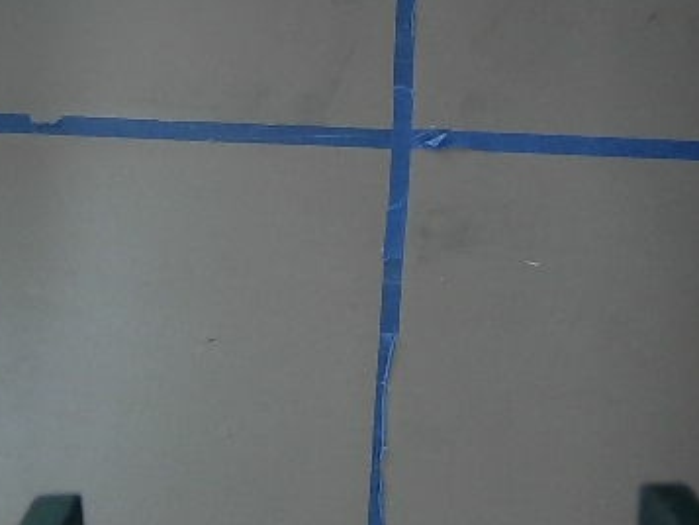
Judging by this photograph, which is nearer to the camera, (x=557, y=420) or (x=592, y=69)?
(x=592, y=69)

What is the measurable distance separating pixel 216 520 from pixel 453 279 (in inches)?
7.07

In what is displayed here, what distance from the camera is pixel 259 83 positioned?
0.453m

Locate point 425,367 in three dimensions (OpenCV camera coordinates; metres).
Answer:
(0.039, 0.054, 0.485)

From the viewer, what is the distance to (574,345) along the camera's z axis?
0.488 meters

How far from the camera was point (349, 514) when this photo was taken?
0.497m

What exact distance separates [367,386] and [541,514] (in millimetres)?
116

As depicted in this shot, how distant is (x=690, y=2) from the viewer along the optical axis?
0.459 metres

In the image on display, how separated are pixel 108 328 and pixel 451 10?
0.239 meters

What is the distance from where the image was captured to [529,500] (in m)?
0.502

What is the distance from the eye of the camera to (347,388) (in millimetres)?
485

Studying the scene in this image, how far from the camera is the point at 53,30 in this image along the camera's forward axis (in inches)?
17.36

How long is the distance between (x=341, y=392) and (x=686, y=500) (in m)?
0.345

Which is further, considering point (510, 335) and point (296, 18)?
point (510, 335)

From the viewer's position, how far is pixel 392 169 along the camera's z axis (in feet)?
1.526

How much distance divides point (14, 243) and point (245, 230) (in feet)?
0.392

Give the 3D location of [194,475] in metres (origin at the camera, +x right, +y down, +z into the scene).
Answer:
(-0.082, 0.112, 0.488)

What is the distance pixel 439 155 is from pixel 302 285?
9.7 cm

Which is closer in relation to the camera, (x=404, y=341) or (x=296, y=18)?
(x=296, y=18)

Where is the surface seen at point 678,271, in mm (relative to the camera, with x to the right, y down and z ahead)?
(169, 4, 484)

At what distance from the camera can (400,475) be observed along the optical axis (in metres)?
0.495
